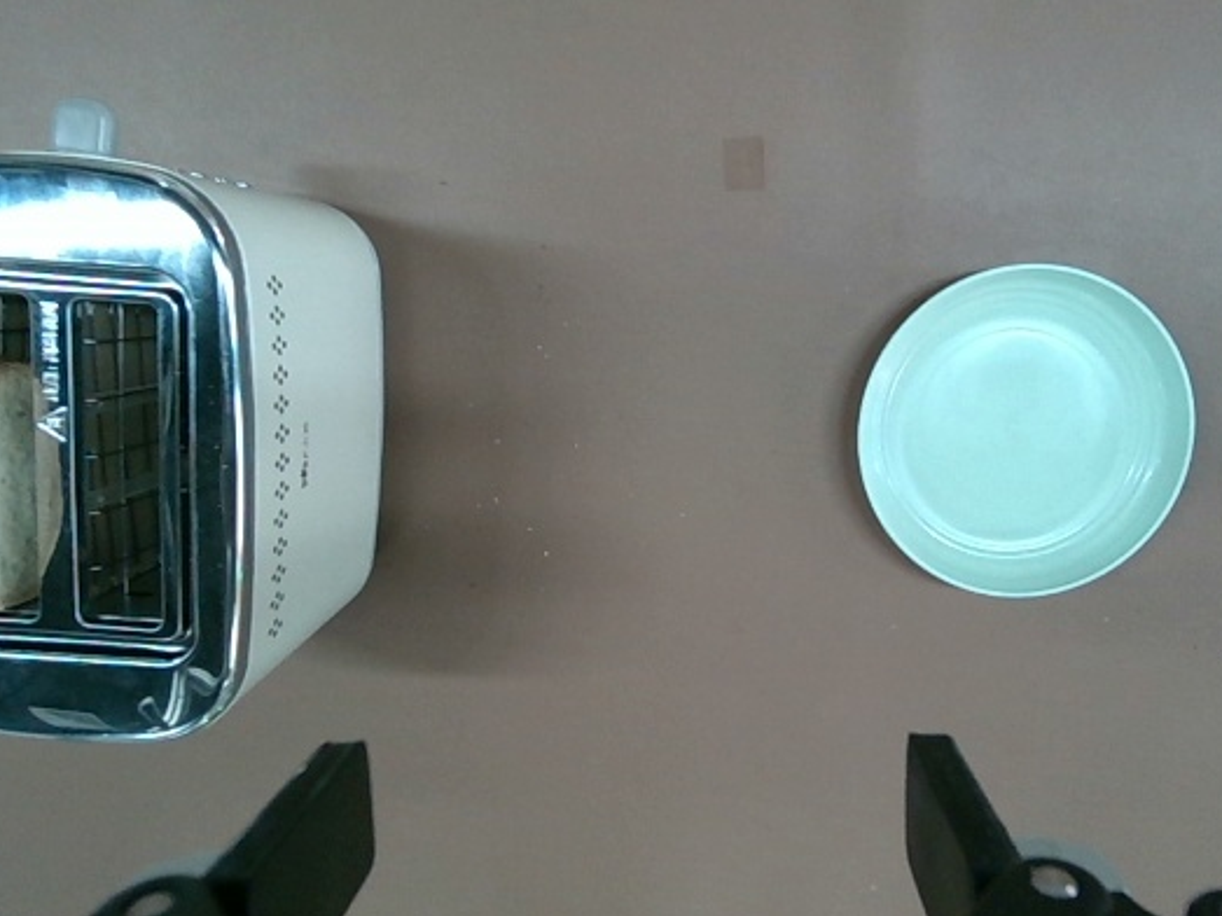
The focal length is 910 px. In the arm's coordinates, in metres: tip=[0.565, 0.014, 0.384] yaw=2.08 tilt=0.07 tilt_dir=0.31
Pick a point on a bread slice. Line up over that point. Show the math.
Bread slice: at (5, 501)
Going straight down, the gripper lands at: (693, 419)
Offset right in the image ≈ -0.281 m
Offset up in the image ≈ 0.002 m
Image right, in the arm's axes = (cos(yaw), sin(yaw)) = (cos(2.08), sin(2.08)) = (-0.487, 0.873)
Image up, in the arm's axes = (-sin(yaw), cos(yaw)) = (-0.873, -0.487)
Move = offset right * image right + offset up * image up = -0.281 * (-0.487, 0.873) + 0.002 * (-0.873, -0.487) = (0.135, -0.246) m
Target = tip + move = (0.565, 0.014) + (0.135, -0.246) = (0.700, -0.232) m
Distance to move = sqrt(0.135^2 + (-0.246)^2) = 0.281 m
Lined up before moving (within 0.02 m)? 0.281 >= 0.02, so no
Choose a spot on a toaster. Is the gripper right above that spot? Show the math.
Toaster: at (192, 318)
Going straight down, the gripper lands at: (693, 419)
Offset right in the image ≈ -0.195 m
Offset up in the image ≈ 0.075 m
Image right, in the arm's axes = (cos(yaw), sin(yaw)) = (cos(2.08), sin(2.08)) = (-0.487, 0.873)
Image up, in the arm's axes = (-sin(yaw), cos(yaw)) = (-0.873, -0.487)
Move = offset right * image right + offset up * image up = -0.195 * (-0.487, 0.873) + 0.075 * (-0.873, -0.487) = (0.029, -0.207) m
Target = tip + move = (0.565, 0.014) + (0.029, -0.207) = (0.594, -0.193) m
Distance to move = sqrt(0.029^2 + (-0.207)^2) = 0.209 m
Lined up (within 0.02 m)? 0.209 >= 0.02, so no
